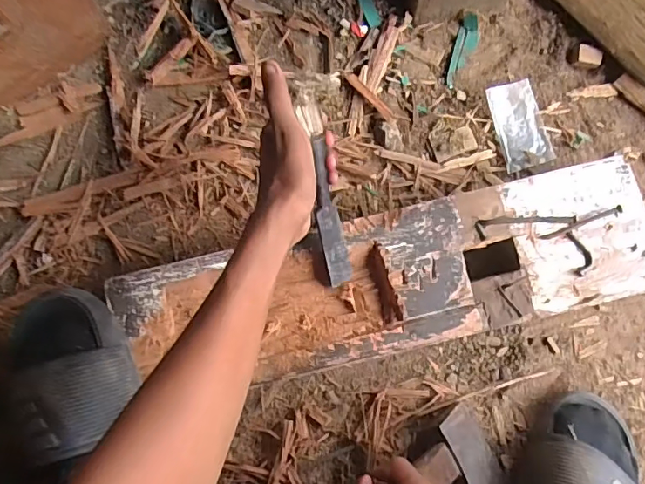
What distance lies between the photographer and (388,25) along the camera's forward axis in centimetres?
59.4

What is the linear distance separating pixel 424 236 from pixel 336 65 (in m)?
0.240

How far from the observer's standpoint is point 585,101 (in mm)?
584

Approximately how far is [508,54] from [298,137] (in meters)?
0.363

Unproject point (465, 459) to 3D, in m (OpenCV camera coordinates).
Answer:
(0.139, 0.210, 0.484)

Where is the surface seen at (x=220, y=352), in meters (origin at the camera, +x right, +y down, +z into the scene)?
(-0.060, 0.066, 0.303)

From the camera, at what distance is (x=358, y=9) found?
60.2 centimetres

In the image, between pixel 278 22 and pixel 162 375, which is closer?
pixel 162 375

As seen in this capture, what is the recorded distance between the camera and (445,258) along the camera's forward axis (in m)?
0.496

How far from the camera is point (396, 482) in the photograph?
414 mm

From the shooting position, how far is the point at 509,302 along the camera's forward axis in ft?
1.614

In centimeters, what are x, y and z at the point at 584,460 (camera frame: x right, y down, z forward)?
(24.2, 20.2, 45.9)

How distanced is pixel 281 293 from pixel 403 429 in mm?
188

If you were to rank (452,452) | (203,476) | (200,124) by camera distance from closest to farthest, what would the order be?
(203,476) → (452,452) → (200,124)

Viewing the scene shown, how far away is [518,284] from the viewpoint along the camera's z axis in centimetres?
49.2

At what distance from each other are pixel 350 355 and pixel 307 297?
7.4 centimetres

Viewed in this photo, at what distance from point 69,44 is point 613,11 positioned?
1.997ft

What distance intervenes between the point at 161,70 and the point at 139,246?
207mm

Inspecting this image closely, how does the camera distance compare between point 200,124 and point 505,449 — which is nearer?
point 505,449

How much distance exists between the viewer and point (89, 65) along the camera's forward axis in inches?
24.01

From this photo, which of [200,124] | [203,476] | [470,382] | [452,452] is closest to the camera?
[203,476]

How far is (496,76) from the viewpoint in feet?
1.954

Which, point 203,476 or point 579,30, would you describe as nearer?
point 203,476
